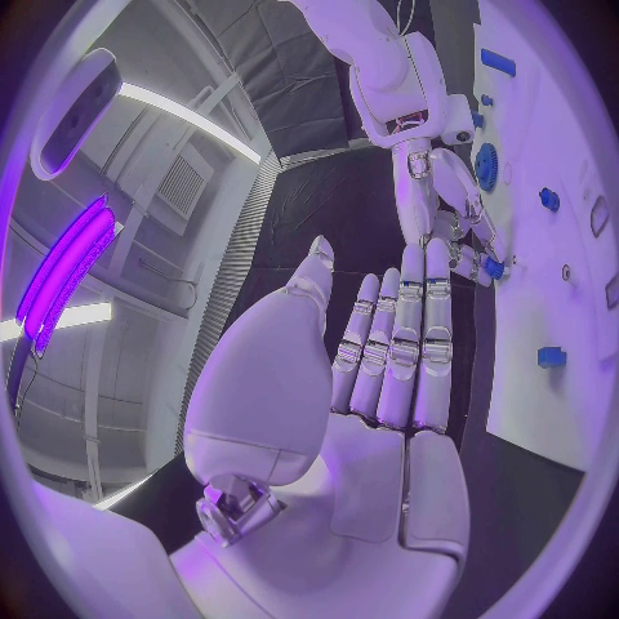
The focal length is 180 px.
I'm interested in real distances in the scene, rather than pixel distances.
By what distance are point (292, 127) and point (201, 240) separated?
4.860ft

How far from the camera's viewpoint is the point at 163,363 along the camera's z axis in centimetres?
148.6

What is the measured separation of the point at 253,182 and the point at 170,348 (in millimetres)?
1699

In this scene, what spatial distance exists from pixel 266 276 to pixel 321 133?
0.949m

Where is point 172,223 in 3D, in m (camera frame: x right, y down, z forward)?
(-1.768, -0.889, 1.686)

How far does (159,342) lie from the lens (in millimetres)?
1514

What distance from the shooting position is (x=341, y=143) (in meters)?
1.072

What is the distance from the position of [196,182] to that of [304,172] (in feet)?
5.554

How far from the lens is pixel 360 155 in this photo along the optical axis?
98.4 cm

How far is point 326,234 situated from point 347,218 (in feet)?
0.442

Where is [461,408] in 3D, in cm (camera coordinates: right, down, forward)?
(55.2, 28.7, 46.9)

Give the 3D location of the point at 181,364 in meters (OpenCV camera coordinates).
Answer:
(-1.325, 0.429, 1.447)

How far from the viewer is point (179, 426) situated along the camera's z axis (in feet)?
3.971

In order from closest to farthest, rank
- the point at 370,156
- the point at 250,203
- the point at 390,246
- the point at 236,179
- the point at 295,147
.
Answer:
the point at 390,246, the point at 370,156, the point at 295,147, the point at 250,203, the point at 236,179

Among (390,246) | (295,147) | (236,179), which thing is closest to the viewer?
(390,246)

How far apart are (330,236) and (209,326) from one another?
1176 mm

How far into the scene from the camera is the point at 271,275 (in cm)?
107.7

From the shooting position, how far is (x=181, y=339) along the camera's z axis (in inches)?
61.49

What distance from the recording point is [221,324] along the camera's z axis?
1.292 m

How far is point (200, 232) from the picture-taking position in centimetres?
186.9

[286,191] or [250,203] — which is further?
[250,203]

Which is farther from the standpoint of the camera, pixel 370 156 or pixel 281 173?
pixel 281 173

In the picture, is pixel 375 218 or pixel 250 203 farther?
pixel 250 203
